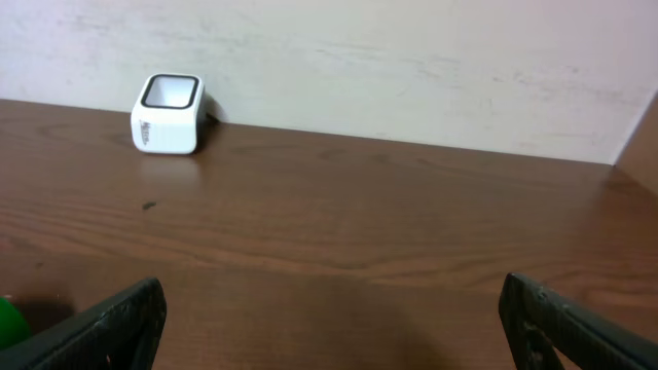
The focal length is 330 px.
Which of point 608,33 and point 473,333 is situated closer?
point 473,333

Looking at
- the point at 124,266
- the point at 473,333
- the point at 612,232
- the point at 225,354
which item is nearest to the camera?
the point at 225,354

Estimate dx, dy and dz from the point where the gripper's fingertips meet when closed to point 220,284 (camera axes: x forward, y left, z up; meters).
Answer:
(0.202, 0.094, -0.055)

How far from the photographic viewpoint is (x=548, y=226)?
1.409 ft

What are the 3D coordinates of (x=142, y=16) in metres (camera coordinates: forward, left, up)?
(0.521, 0.290, 0.263)

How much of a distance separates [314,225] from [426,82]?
0.333 meters

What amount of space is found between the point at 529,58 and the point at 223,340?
1.931 ft

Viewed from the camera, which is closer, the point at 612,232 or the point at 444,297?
the point at 444,297

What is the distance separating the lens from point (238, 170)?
1.537 feet

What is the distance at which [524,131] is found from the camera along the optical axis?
0.594m

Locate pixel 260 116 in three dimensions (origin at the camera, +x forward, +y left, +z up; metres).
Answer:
(0.598, 0.117, 0.120)

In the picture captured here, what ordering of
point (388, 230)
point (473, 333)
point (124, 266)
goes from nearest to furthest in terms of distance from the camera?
point (473, 333) → point (124, 266) → point (388, 230)

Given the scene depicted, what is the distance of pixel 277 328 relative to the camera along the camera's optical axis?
0.872ft

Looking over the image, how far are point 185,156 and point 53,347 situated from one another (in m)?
0.456

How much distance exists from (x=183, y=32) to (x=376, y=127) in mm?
357

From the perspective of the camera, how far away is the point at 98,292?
27.6 centimetres

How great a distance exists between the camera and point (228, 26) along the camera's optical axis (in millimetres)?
524

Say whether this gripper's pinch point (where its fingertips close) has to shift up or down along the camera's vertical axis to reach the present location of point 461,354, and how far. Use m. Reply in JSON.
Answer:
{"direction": "down", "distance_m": 0.100}

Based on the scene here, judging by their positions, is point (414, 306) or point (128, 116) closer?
point (414, 306)

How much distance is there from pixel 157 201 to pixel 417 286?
303 mm

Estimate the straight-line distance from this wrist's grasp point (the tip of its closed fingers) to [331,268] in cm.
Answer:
23.7

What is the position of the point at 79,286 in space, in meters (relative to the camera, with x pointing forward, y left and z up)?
(0.280, 0.209, -0.087)

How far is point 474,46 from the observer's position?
1.726 ft

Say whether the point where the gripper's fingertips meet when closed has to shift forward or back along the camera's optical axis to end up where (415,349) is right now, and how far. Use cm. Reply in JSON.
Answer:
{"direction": "forward", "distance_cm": 16.7}

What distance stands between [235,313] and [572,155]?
653mm

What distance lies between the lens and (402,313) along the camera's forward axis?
0.290 m

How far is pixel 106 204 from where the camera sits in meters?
0.374
